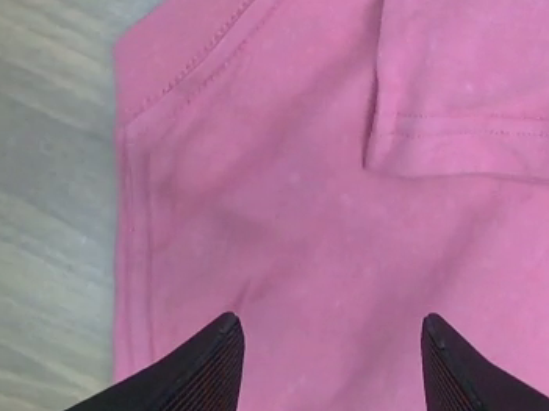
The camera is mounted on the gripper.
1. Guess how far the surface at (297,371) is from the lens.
9.0 in
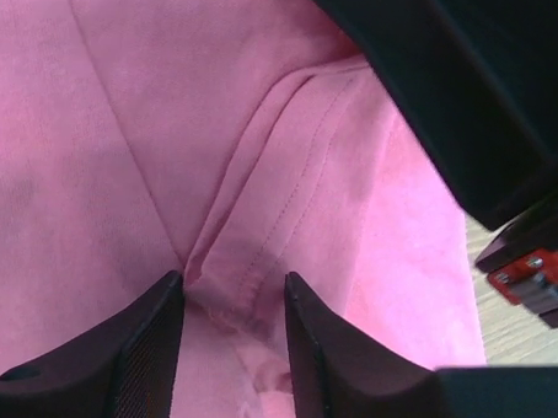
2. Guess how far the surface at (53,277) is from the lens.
5.2 in
